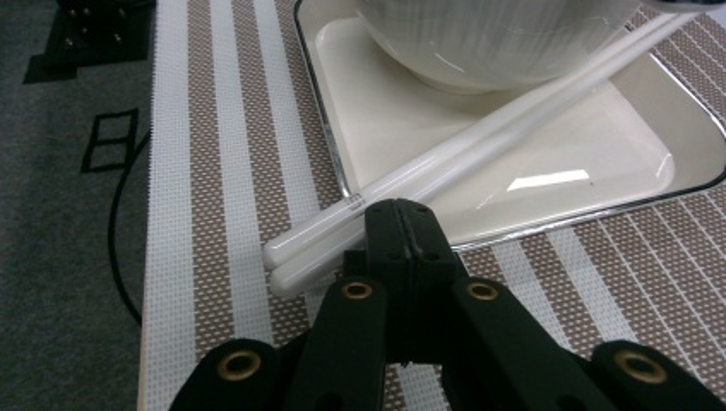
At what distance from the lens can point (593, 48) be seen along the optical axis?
12.6 centimetres

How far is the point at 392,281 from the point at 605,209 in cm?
10.1

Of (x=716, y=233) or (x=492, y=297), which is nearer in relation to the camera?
(x=492, y=297)

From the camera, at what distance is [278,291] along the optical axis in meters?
0.098

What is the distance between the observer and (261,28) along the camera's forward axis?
192 millimetres

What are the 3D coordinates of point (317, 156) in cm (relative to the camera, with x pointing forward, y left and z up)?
(15.1, 1.8, 2.0)

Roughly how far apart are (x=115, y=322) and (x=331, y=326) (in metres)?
0.857

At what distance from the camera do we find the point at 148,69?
1093 millimetres

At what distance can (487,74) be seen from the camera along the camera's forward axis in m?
0.127

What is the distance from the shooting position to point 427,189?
5.30 inches

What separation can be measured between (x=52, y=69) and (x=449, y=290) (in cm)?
143.9

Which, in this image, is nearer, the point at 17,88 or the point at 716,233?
the point at 716,233

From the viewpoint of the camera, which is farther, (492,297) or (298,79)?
(298,79)

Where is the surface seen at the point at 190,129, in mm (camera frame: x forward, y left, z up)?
(155, 72, 32)

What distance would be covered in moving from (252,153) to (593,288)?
0.136 m

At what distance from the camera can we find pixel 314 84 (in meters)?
0.145

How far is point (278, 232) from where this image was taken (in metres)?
0.133

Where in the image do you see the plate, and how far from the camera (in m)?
(600, 161), 0.154 m
